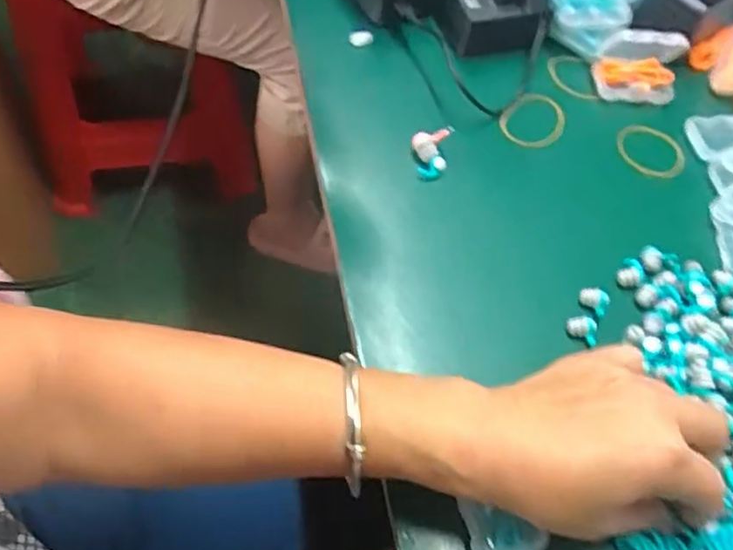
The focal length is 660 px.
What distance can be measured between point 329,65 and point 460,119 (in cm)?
11.9

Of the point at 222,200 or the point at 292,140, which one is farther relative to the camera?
the point at 222,200

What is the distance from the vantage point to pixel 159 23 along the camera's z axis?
823 millimetres

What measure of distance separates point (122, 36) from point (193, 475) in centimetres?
128.0

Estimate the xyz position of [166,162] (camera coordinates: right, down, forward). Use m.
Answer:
(-0.367, -0.205, 1.218)

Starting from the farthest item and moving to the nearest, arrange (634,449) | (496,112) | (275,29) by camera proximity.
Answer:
(275,29) > (496,112) > (634,449)

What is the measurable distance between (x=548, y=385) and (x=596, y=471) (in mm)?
43

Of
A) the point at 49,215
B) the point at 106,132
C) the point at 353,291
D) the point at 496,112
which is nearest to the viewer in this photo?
the point at 353,291

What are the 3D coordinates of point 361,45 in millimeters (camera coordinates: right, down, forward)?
(-4, -166, 486)

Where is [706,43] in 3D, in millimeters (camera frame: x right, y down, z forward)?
(254, -173, 503)

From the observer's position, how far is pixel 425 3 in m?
0.480

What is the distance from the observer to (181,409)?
10.62 inches

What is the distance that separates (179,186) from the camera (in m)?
1.247

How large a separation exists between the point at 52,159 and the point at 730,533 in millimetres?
1252

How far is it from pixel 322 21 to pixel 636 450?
0.399 meters

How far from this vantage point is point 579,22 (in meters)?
0.488

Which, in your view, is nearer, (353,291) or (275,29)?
(353,291)

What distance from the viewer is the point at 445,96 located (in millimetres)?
458

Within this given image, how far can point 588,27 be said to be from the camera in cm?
49.1

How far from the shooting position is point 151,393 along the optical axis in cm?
26.7

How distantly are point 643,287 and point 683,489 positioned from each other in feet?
0.491

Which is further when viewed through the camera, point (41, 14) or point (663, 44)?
point (41, 14)

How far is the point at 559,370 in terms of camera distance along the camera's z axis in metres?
0.301
